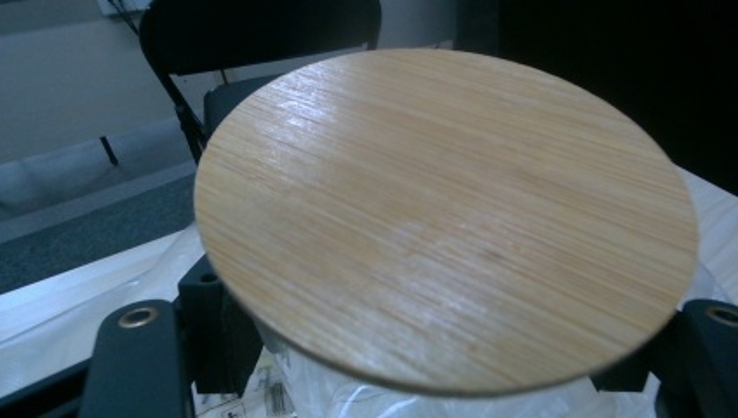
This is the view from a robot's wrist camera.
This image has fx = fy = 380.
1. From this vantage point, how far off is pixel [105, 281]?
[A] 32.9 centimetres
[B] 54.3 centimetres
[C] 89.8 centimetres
[A] 32.9 centimetres
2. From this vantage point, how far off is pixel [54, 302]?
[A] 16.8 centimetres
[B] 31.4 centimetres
[B] 31.4 centimetres
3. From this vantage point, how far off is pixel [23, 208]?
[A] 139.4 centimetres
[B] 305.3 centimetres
[A] 139.4 centimetres
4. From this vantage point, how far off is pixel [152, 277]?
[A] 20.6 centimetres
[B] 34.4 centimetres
[A] 20.6 centimetres
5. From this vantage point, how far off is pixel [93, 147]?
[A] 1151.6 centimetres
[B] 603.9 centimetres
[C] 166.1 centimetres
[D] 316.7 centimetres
[C] 166.1 centimetres
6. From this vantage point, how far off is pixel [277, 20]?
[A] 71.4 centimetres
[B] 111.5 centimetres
[A] 71.4 centimetres
